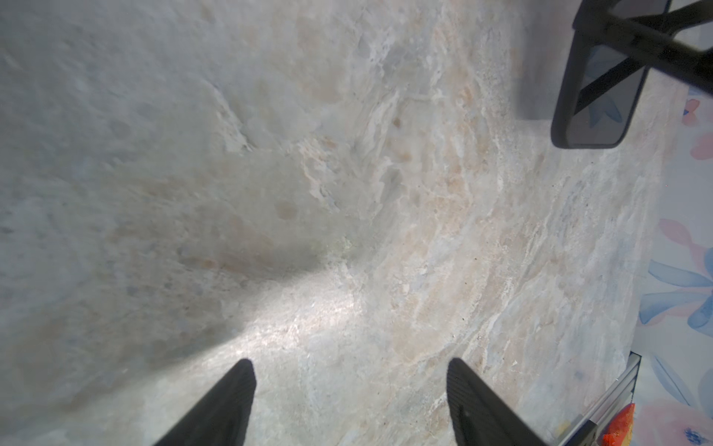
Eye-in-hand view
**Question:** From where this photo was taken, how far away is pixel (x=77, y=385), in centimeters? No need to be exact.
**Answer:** I'd say 9 cm.

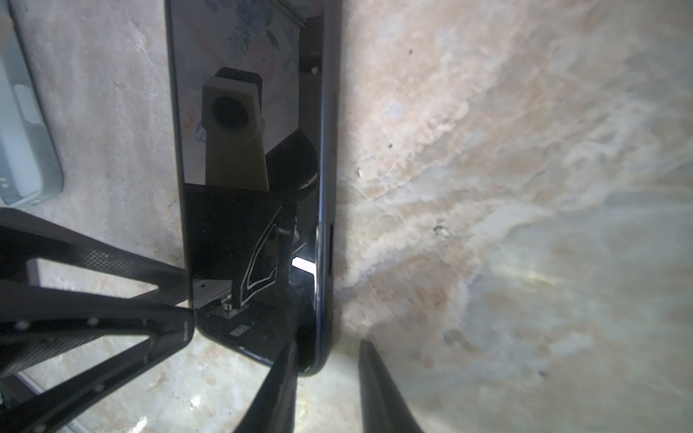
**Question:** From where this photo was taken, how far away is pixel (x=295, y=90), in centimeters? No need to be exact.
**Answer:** I'd say 8 cm.

